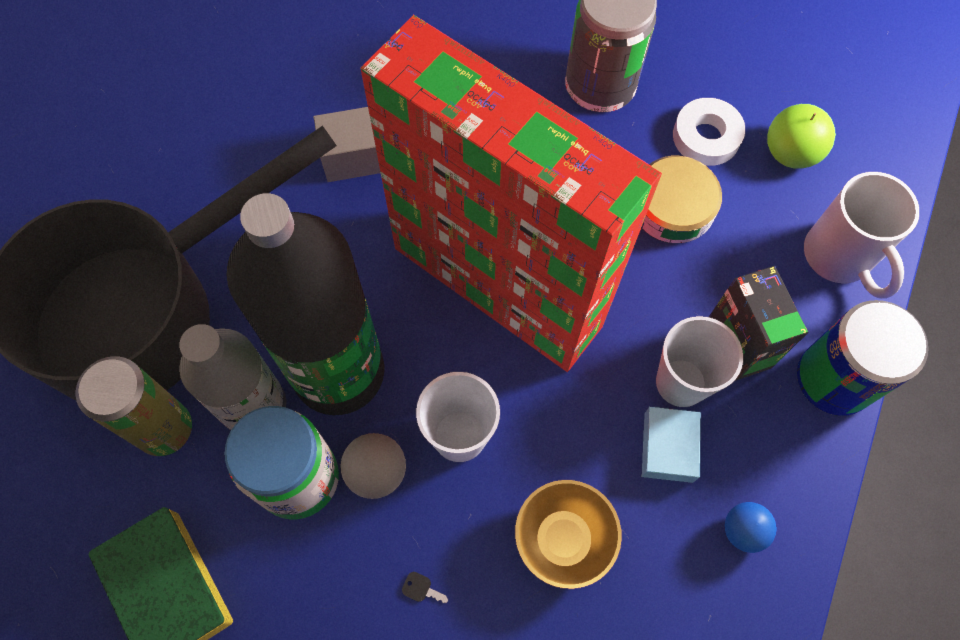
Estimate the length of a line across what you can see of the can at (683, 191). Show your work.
True size ~ 8.8 cm
Edges: (677, 242), (688, 157)
Size in pixels = sqrt((688 - 677)**2 + (242 - 157)**2) = 86 px
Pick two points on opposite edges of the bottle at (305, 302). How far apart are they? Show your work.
True size ~ 8.5 cm
Edges: (258, 335), (356, 269)
Size in pixels = sqrt((356 - 258)**2 + (335 - 269)**2) = 118 px
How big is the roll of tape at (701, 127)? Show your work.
True size ~ 6.9 cm
Edges: (678, 117), (740, 144)
Size in pixels = sqrt((740 - 678)**2 + (144 - 117)**2) = 68 px
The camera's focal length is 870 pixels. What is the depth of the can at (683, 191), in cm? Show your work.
Distance from the camera = focal length * true size / size in pixels = 870 * 8.8 / 86 = 89.0 cm
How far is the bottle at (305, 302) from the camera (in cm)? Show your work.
Distance from the camera = focal length * true size / size in pixels = 870 * 8.5 / 118 = 62.7 cm
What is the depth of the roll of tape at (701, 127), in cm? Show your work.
Distance from the camera = focal length * true size / size in pixels = 870 * 6.9 / 68 = 88.3 cm
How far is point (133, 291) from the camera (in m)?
0.85
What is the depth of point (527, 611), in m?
0.75
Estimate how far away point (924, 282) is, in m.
1.84
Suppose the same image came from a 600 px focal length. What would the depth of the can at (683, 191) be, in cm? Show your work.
Distance from the camera = focal length * true size / size in pixels = 600 * 8.8 / 86 = 61.4 cm
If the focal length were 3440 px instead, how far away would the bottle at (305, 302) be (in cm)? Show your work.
Distance from the camera = focal length * true size / size in pixels = 3440 * 8.5 / 118 = 247.8 cm
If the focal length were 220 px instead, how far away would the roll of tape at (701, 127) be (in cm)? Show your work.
Distance from the camera = focal length * true size / size in pixels = 220 * 6.9 / 68 = 22.3 cm
